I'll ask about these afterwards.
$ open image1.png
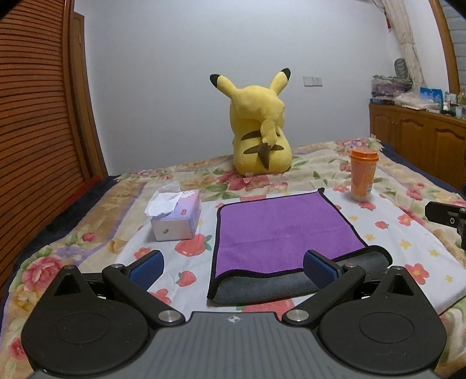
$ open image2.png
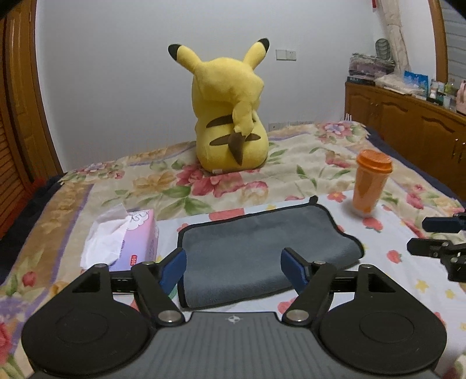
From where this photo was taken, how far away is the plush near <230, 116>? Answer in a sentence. That's 0.59 meters.
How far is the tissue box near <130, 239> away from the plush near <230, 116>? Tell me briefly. Estimated: 0.44 meters.
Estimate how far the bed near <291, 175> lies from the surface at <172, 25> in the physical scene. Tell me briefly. Close to 1.38 meters.
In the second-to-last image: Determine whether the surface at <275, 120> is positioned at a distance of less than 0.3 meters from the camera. nope
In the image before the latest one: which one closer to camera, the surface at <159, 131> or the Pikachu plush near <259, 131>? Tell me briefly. the Pikachu plush near <259, 131>
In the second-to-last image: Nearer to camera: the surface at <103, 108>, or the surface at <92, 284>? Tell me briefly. Going with the surface at <92, 284>.
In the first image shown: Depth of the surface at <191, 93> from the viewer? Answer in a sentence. I'd estimate 1.60 meters.
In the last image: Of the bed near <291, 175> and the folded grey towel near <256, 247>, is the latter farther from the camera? nope
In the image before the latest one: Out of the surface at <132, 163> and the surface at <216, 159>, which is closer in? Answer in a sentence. Pretty sure it's the surface at <216, 159>.
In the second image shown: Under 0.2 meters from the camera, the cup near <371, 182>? nope
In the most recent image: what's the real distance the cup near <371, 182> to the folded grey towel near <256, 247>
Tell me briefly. Roughly 0.26 meters in a straight line.
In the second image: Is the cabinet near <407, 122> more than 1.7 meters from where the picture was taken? nope
